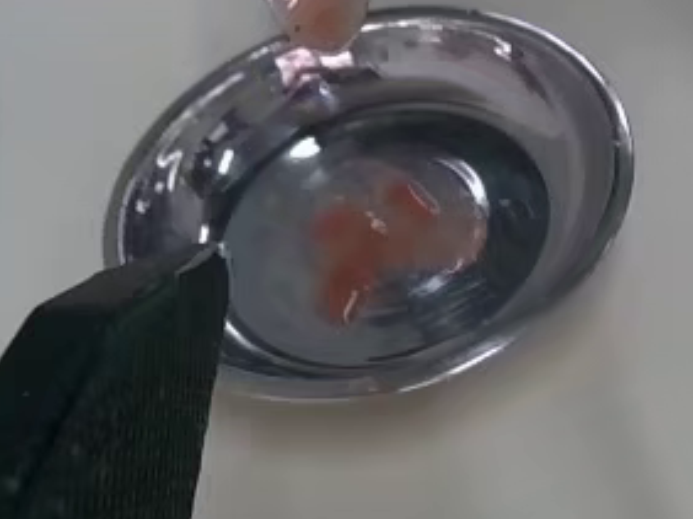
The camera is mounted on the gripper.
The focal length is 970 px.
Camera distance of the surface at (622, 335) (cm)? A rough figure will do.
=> 23
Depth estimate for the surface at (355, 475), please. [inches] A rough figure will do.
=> 9
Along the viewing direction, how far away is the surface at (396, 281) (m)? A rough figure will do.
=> 0.25
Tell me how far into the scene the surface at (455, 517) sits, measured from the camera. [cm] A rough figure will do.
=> 21
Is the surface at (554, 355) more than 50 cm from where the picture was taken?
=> no
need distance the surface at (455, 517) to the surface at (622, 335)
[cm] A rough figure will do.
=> 6
